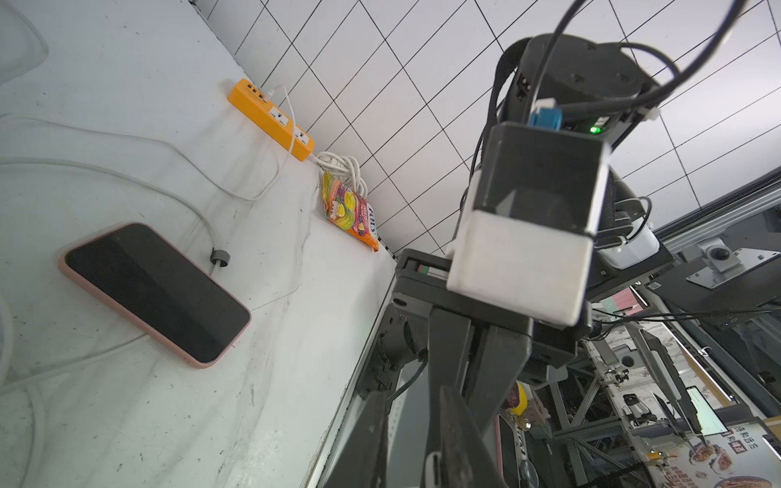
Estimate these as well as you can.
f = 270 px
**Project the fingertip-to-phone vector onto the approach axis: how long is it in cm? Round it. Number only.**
16

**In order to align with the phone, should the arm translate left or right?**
left

